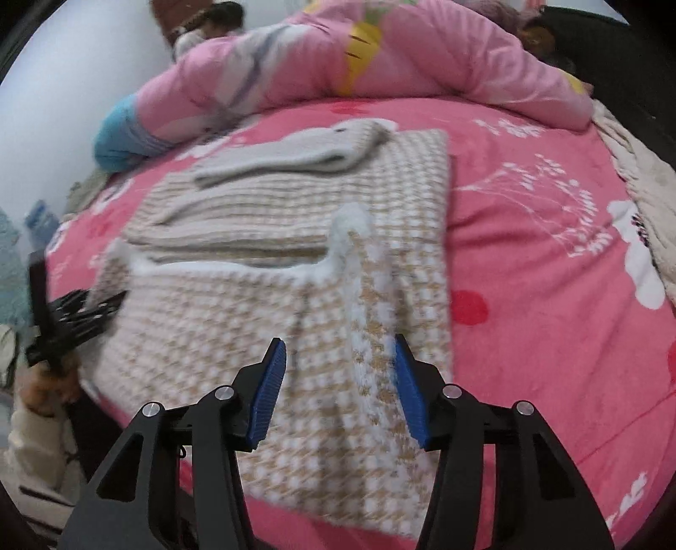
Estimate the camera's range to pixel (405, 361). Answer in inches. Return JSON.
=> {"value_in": 4.0}
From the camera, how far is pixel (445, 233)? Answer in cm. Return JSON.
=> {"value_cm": 18.5}
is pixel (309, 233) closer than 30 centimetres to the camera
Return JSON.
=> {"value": true}
